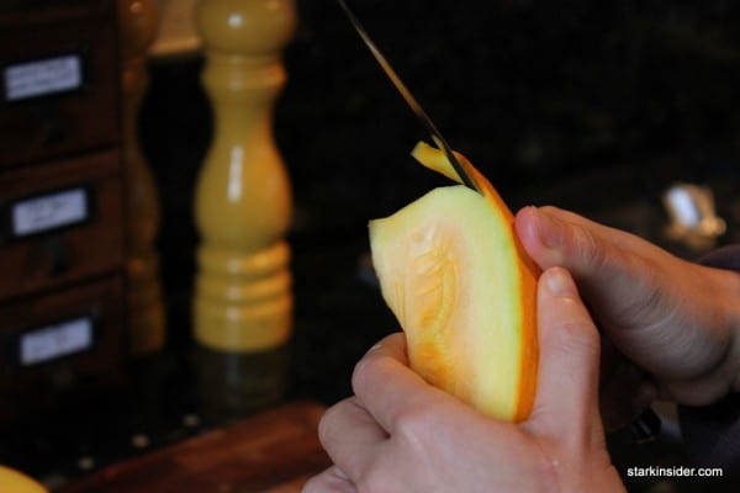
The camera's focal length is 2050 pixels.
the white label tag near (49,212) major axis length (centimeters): 5
